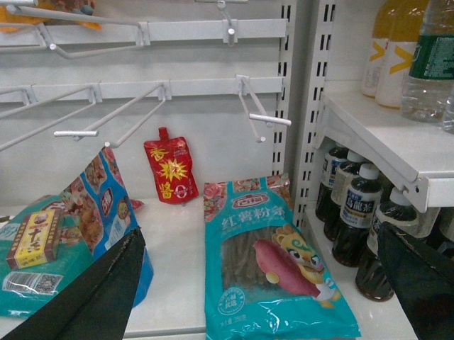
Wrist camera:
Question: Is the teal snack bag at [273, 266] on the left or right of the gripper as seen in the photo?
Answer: Right

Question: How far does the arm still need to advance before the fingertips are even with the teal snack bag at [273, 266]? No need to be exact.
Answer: 23 cm

